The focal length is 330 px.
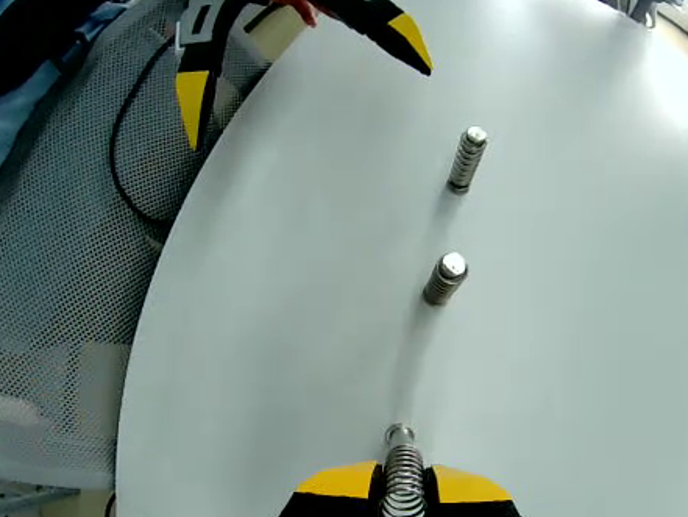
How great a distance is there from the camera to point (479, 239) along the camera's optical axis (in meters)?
0.208

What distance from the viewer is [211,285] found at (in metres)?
0.222

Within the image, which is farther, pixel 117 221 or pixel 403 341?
pixel 117 221

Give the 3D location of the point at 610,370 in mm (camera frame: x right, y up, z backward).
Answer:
(183, -73, -163)

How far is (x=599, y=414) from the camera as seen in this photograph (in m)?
0.154

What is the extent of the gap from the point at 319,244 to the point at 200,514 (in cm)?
21.2

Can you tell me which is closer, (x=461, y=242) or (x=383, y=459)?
(x=383, y=459)

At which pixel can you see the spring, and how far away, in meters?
[403,480], 0.090 meters

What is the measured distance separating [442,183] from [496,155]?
5.5cm

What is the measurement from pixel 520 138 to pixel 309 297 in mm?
211

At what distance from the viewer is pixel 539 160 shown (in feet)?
0.743

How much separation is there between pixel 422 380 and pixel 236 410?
0.121 m

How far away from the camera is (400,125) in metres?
0.250

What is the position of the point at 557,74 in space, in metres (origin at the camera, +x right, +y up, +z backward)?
(0.218, 0.215, -0.265)

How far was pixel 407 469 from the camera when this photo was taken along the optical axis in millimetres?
96

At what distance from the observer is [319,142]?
0.826 ft

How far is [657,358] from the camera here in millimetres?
158
